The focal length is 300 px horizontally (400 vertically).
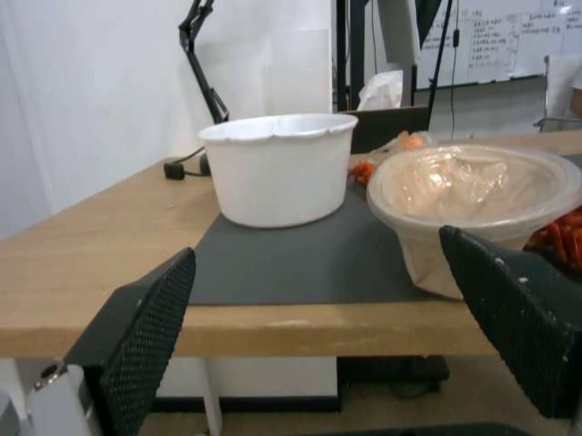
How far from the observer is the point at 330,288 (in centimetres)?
27.1

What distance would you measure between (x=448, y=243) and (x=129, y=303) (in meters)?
0.11

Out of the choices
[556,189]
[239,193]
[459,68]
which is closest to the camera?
[556,189]

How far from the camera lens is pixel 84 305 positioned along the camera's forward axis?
0.939 feet

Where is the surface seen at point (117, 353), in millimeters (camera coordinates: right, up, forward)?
(-42, -25, 72)

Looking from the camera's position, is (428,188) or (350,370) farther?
(350,370)

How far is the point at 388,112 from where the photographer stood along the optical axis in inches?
27.76

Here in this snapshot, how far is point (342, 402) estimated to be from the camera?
3.695 feet

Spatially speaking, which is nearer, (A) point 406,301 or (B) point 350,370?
(A) point 406,301

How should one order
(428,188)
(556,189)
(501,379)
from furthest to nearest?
(501,379) > (428,188) > (556,189)

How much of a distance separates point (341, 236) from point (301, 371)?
808 millimetres

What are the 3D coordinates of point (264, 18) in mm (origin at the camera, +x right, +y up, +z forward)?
(-70, 397, 768)

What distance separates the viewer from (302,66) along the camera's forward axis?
29.51 inches

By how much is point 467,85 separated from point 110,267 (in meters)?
2.79

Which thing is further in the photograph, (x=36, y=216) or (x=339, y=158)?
(x=36, y=216)

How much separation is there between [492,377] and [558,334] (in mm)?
1425

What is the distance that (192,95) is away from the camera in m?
0.83

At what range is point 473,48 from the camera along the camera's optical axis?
232.3 centimetres

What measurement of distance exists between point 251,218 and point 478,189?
25.4 centimetres

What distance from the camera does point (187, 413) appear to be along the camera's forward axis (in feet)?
3.73

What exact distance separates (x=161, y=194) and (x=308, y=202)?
33.6cm

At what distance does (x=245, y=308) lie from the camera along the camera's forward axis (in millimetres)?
259

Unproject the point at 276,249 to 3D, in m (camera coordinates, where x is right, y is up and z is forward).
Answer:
(-0.016, -0.025, 0.339)
